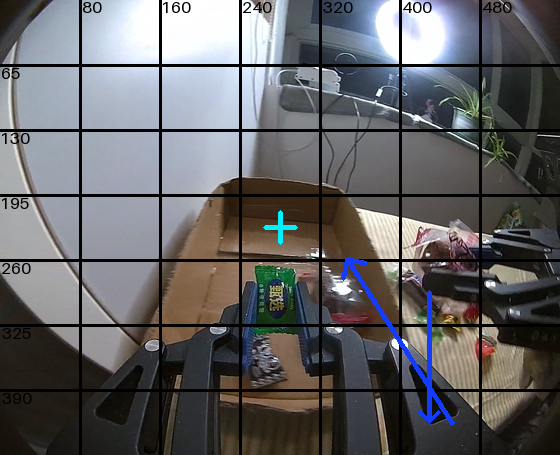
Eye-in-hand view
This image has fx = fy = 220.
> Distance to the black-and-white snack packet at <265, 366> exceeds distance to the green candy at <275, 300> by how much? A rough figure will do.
about 29 mm
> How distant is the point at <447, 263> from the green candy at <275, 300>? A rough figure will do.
about 108 mm
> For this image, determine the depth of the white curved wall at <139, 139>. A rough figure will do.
about 134 mm
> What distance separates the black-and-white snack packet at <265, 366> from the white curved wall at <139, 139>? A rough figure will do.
about 203 mm
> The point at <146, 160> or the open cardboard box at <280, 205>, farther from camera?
the open cardboard box at <280, 205>
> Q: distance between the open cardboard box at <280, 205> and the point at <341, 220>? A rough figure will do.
about 88 mm
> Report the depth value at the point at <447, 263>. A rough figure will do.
about 101 mm
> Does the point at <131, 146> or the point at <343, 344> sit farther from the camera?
the point at <131, 146>
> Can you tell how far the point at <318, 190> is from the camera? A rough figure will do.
about 289 mm
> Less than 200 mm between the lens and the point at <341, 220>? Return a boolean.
false
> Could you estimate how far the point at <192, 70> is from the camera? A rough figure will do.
about 170 mm
